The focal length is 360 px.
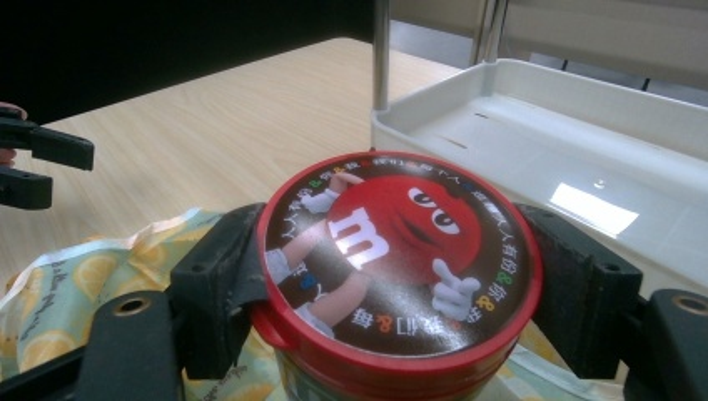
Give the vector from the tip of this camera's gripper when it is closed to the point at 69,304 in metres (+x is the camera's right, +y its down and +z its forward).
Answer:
(-0.141, 0.042, 0.056)

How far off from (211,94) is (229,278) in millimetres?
505

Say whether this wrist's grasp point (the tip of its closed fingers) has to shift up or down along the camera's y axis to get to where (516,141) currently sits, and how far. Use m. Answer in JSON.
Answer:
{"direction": "up", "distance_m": 0.061}

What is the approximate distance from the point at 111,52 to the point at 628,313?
0.785 metres

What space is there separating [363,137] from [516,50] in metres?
1.556

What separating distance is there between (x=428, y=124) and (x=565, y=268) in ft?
0.948

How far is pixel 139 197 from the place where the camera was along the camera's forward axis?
337mm

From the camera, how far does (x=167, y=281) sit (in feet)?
0.746

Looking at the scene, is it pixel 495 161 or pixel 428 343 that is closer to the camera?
pixel 428 343

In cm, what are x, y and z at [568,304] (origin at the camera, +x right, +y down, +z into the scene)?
(4.4, 2.1, 7.4)

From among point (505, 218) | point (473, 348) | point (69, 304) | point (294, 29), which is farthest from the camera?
point (294, 29)

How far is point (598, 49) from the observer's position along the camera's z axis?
4.750ft

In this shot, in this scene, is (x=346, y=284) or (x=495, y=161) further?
(x=495, y=161)

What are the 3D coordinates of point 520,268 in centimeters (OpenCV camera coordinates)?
(3.5, 1.4, 7.7)

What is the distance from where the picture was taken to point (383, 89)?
288mm

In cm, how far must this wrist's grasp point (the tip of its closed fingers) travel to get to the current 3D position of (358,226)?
3.2

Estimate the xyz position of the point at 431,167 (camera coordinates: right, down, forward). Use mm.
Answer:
(21, -9, 99)

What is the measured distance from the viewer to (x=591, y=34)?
1434 millimetres

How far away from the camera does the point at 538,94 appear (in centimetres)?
37.7

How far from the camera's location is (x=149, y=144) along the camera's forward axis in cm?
41.3

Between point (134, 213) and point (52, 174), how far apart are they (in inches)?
5.20

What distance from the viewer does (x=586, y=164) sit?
30.4 cm

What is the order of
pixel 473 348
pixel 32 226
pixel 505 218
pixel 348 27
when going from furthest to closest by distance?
pixel 348 27 → pixel 32 226 → pixel 505 218 → pixel 473 348

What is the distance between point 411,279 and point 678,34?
5.800ft

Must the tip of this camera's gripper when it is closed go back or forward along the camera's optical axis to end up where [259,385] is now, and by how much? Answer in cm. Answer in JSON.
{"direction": "forward", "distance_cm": 7.4}

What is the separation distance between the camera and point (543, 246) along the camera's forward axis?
82mm

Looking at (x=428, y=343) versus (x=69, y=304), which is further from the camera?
(x=69, y=304)
